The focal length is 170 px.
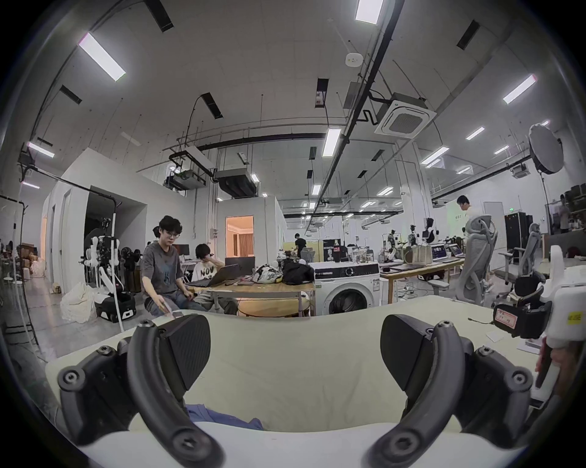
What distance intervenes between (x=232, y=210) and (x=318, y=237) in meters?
4.330

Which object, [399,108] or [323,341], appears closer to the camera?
[323,341]

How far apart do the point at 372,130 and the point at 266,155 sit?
4499mm

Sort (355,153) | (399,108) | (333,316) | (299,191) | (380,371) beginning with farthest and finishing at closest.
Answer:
(299,191) → (355,153) → (399,108) → (333,316) → (380,371)

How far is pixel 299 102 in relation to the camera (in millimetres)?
4211

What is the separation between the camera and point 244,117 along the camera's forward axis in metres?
4.655

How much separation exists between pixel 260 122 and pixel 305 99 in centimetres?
167.5

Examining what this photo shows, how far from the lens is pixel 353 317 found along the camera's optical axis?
963 millimetres

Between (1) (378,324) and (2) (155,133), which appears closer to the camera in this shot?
(1) (378,324)

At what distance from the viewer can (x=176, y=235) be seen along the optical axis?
4.330 feet

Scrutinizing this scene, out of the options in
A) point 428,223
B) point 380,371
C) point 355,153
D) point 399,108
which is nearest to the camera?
point 380,371

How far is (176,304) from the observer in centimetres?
125.8

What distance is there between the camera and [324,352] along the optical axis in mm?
596

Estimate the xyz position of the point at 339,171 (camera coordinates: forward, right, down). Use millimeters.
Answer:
(8609, 2441, -3313)

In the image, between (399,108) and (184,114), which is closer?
(399,108)

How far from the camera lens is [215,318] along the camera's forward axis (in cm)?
97.6

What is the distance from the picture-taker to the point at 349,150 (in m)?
6.828

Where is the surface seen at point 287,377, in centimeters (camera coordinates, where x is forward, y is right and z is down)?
(44.4, -1.8, 46.9)

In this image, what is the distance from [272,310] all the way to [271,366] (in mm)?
1062

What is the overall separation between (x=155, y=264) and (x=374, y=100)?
383.8cm

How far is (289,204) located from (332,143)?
5.374 metres

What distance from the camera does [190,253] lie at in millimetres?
5360

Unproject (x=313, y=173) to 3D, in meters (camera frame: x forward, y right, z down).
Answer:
(8.659, 1.040, -3.201)
